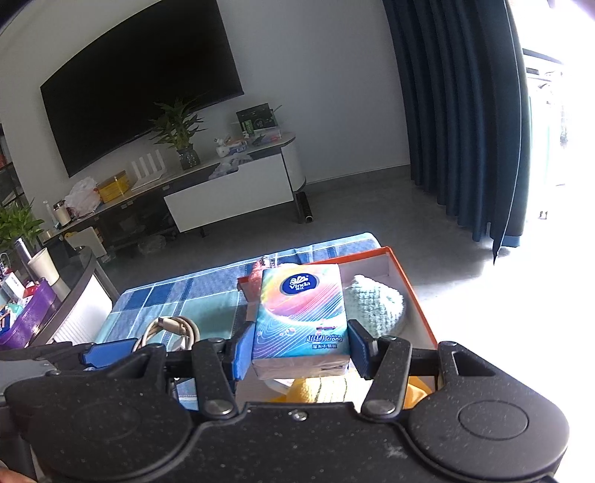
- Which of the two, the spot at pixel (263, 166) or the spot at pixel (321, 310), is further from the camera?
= spot at pixel (263, 166)
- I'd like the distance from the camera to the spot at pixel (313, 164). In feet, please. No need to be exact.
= 5
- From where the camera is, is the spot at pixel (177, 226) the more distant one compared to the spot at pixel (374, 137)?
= no
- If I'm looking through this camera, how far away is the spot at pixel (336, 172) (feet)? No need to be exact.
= 5
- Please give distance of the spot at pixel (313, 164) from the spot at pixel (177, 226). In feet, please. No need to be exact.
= 3
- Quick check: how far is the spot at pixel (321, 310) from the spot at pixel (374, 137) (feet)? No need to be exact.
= 5
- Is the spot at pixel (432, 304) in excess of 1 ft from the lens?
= yes
